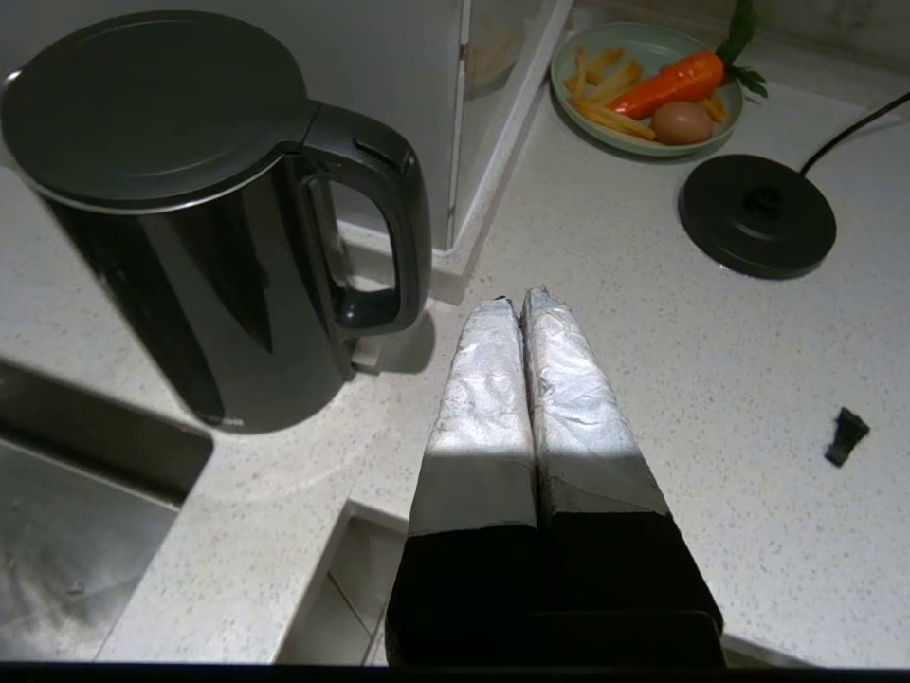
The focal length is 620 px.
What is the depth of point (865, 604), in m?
0.410
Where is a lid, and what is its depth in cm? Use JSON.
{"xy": [155, 107], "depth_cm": 25.6}
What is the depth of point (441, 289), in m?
0.492
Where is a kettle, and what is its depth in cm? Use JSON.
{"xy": [181, 155], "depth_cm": 24.5}
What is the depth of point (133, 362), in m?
0.448
